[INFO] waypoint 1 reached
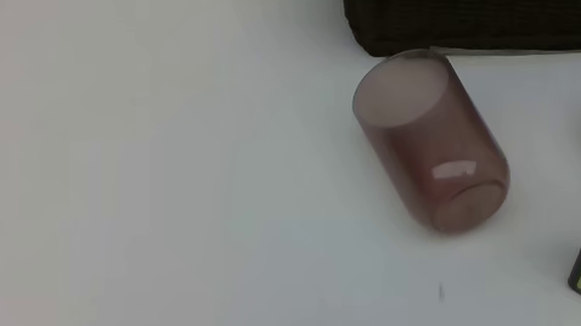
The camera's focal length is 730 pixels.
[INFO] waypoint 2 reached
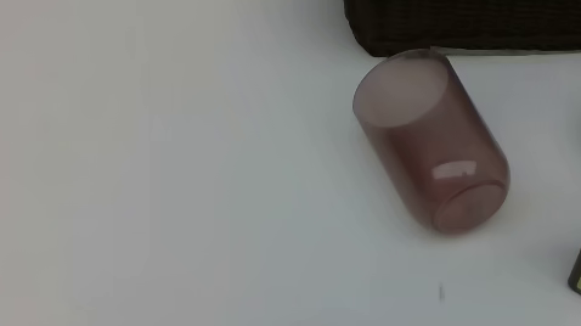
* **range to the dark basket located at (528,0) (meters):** 0.487
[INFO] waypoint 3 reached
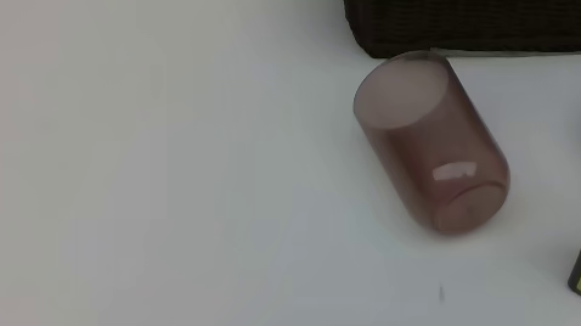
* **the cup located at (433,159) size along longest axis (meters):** 0.113
